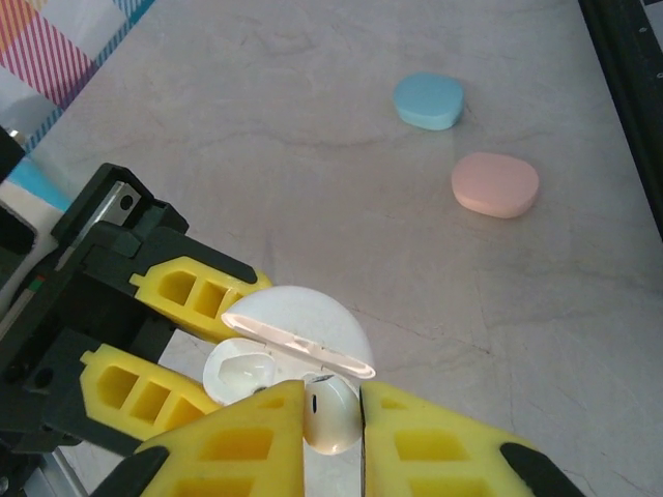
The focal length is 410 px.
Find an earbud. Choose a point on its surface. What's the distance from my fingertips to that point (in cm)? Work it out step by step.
Where the fingertips would meet: pixel (333, 403), depth ~ 9.3 cm
Earbud: pixel (333, 411), depth ~ 8.3 cm
Ahead = object depth - fingertip depth = 8.3 - 9.3 = -1.0 cm
Right of the fingertips ~ 0.0 cm
Down from the fingertips ~ -0.2 cm
Straight-line distance = sqrt(ahead**2 + right**2 + down**2) = sqrt((-1.0)**2 + 0.0**2 + (-0.2)**2) = 1.0 cm
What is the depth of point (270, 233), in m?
0.368
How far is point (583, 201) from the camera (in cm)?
28.3
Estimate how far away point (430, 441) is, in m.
0.070
